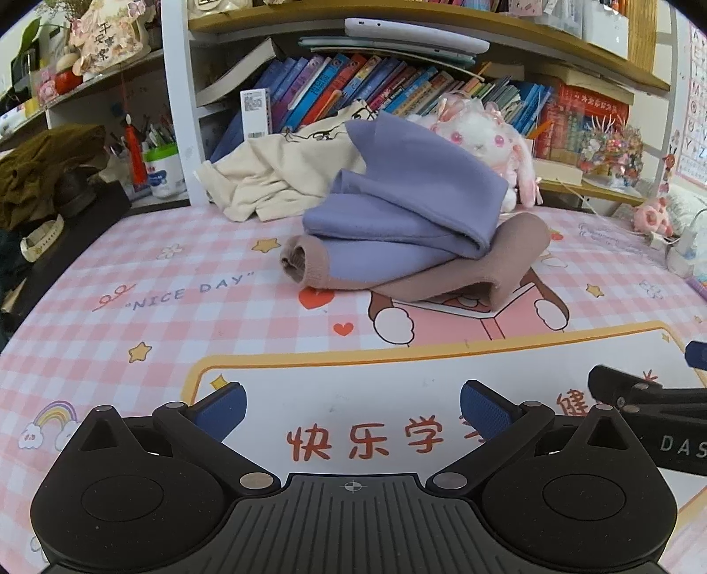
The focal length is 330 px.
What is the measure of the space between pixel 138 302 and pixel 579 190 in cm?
72.5

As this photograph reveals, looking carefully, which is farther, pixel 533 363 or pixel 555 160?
pixel 555 160

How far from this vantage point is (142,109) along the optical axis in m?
0.607

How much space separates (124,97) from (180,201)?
447mm

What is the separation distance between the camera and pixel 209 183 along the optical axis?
44.7cm

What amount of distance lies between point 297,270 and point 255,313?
0.194 ft

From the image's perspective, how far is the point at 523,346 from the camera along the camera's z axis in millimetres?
256

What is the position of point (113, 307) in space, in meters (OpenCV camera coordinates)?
(-0.274, 0.003, 0.304)

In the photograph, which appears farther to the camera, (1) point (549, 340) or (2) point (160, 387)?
(1) point (549, 340)

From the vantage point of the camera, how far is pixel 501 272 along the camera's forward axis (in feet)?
0.852

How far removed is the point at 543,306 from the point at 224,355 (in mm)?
302

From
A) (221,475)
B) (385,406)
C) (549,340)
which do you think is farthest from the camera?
(549,340)

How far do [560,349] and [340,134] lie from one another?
1.421 feet

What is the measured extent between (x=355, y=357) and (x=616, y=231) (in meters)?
0.540

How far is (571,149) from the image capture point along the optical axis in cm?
49.8

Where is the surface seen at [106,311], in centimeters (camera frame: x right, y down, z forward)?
(-28.2, 0.8, 29.9)

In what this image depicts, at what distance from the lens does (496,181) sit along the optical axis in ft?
1.008

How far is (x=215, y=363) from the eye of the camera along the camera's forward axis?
24.8 centimetres

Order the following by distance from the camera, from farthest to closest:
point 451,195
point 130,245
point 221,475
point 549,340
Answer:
point 130,245 → point 451,195 → point 549,340 → point 221,475

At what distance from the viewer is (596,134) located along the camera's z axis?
0.459 m

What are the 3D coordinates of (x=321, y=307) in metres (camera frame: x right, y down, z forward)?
(-0.030, 0.003, 0.298)

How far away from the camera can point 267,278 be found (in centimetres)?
33.8
